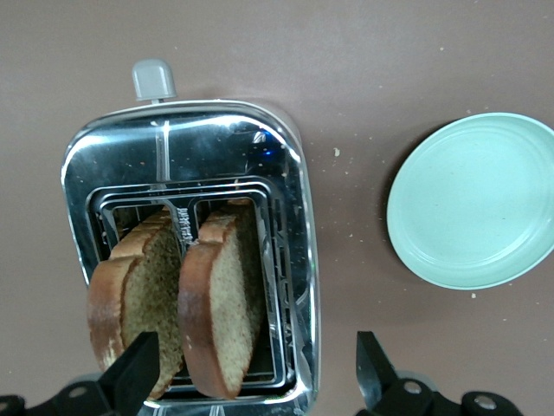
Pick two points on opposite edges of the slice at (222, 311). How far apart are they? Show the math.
True span: about 11.3 cm
Opposite edges: (222, 208), (222, 397)
Apparent span = 397 - 208 = 189 px
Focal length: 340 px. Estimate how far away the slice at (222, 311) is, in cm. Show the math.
Depth = focal length * true span / apparent span = 340 * 11.3 / 189 = 20.3 cm
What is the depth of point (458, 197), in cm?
37.4
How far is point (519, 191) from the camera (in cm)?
36.9
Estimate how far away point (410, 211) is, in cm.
37.8
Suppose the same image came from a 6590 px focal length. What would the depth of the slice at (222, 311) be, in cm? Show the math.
Depth = focal length * true span / apparent span = 6590 * 11.3 / 189 = 394.0 cm
